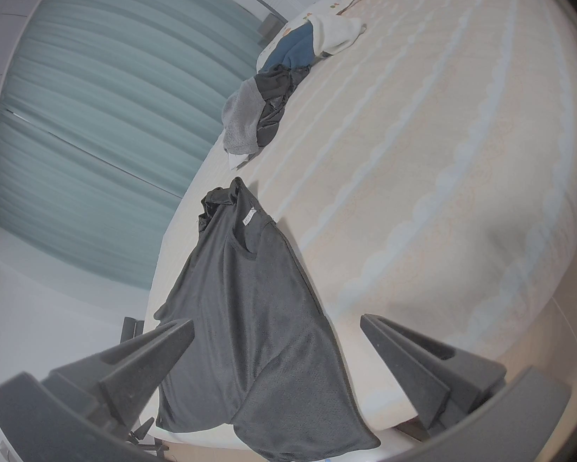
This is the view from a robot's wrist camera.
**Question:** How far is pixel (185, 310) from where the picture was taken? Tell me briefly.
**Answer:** Its depth is about 36.4 cm.

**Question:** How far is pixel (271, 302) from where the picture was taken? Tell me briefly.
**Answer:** Its depth is about 19.1 cm.

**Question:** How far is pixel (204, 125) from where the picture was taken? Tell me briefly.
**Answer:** Its depth is about 129.1 cm.

